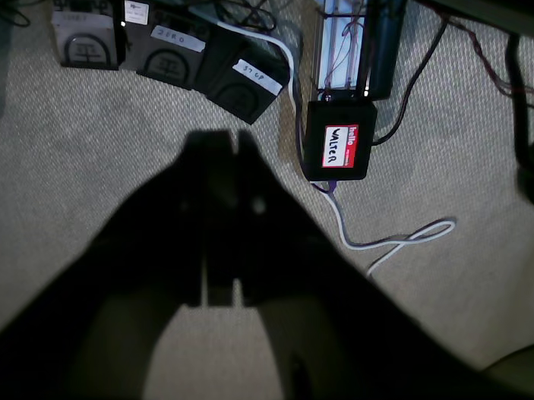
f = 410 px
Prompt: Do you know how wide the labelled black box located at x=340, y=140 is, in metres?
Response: 0.092 m

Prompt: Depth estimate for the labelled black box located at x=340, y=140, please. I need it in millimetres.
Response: 570 mm

